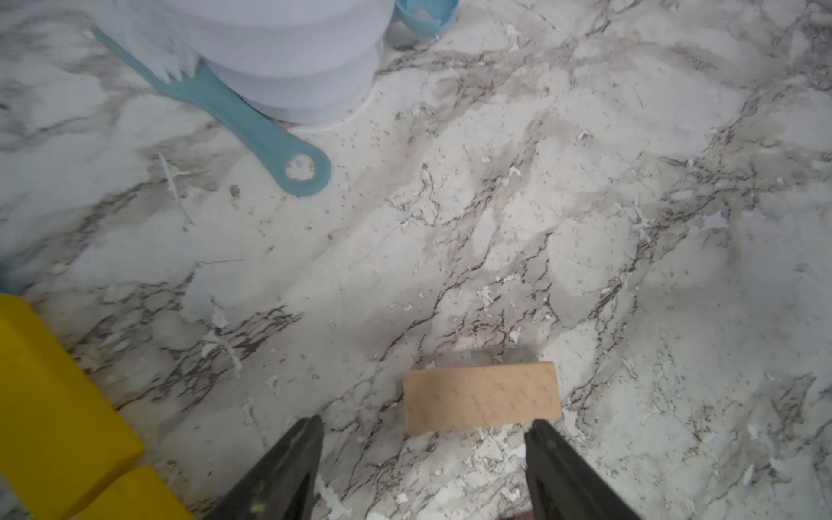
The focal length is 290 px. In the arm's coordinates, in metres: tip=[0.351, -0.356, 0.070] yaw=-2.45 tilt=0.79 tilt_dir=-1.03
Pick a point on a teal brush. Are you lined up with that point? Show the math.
Teal brush: pixel (233, 108)
Where the gripper would land if lowered vertically: (408, 412)
Error right in the image ≈ -0.101 m
Error up in the image ≈ 0.150 m
Image right, in the arm's axes = (cos(yaw), sin(yaw)) = (cos(-2.45), sin(-2.45)) = (-0.770, -0.638)
Image up, in the arm's axes = (-sin(yaw), cos(yaw)) = (0.638, -0.770)
Move = error right * image right + error up * image up = -0.101 * (-0.770, -0.638) + 0.150 * (0.638, -0.770) = (0.173, -0.051) m
New position = tip + move = (0.351, -0.356) + (0.173, -0.051) = (0.524, -0.407) m
Distance to move = sqrt(0.173^2 + (-0.051)^2) = 0.180 m
Lined up (within 0.02 m)? 0.180 >= 0.02, so no
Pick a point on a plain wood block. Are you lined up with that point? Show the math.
Plain wood block: pixel (482, 400)
Where the gripper would land if lowered vertically: (408, 412)
Error right in the image ≈ 0.035 m
Error up in the image ≈ 0.003 m
Image right, in the arm's axes = (cos(yaw), sin(yaw)) = (cos(-2.45), sin(-2.45)) = (-0.770, -0.638)
Image up, in the arm's axes = (-sin(yaw), cos(yaw)) = (0.638, -0.770)
Move = error right * image right + error up * image up = 0.035 * (-0.770, -0.638) + 0.003 * (0.638, -0.770) = (-0.025, -0.025) m
New position = tip + move = (0.351, -0.356) + (-0.025, -0.025) = (0.326, -0.381) m
Distance to move = sqrt((-0.025)^2 + (-0.025)^2) = 0.035 m
Lined up (within 0.02 m)? 0.035 >= 0.02, so no
